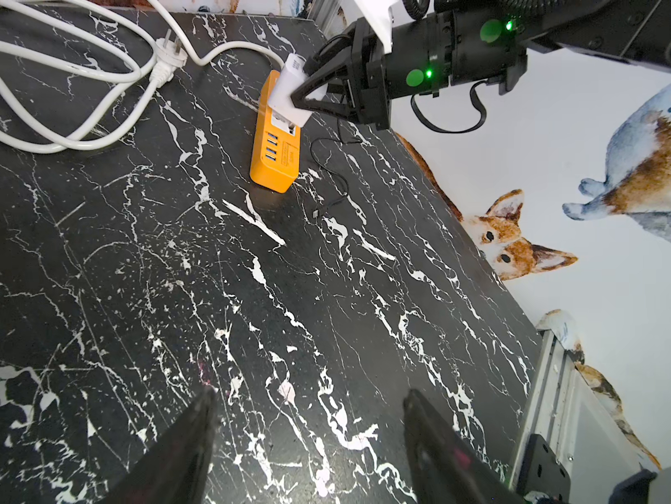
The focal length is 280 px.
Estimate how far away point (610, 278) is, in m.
0.433
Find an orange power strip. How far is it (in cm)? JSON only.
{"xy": [276, 140], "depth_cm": 33.2}
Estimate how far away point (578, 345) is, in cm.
49.6
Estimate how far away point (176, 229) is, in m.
0.269
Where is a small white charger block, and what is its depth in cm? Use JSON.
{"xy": [293, 77], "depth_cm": 28.6}
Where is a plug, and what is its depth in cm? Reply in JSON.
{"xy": [170, 53], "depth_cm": 31.2}
